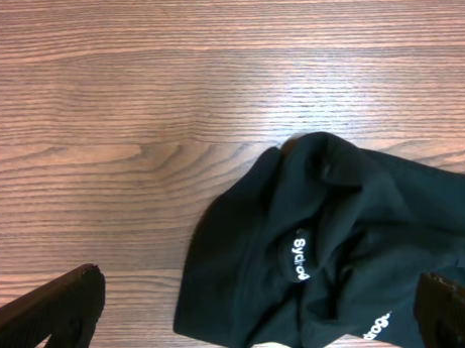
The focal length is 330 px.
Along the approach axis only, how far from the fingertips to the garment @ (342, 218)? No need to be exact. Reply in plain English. Approximately 0.16 metres.
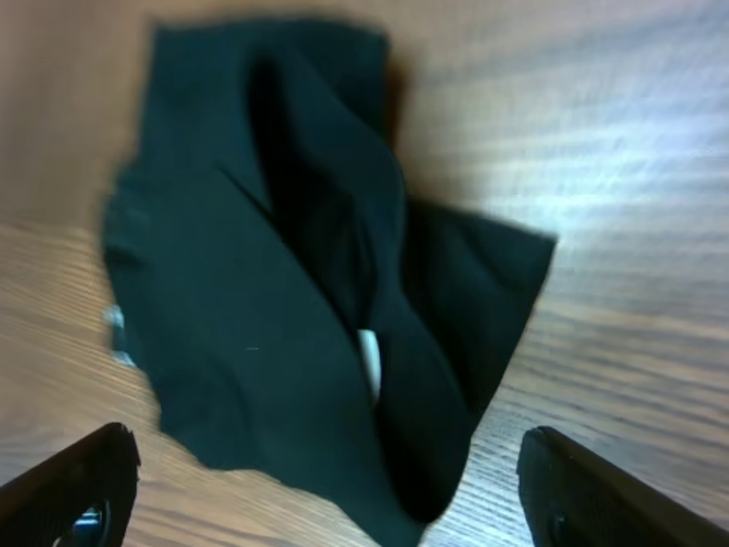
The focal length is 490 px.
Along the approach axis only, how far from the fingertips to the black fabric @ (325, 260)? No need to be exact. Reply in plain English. Approximately 0.12 metres.
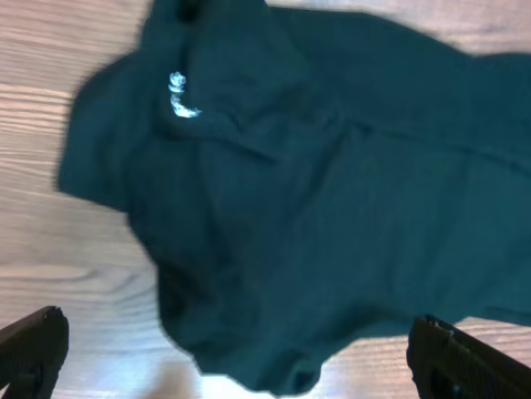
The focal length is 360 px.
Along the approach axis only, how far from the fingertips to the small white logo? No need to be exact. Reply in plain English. Approximately 0.21 metres.
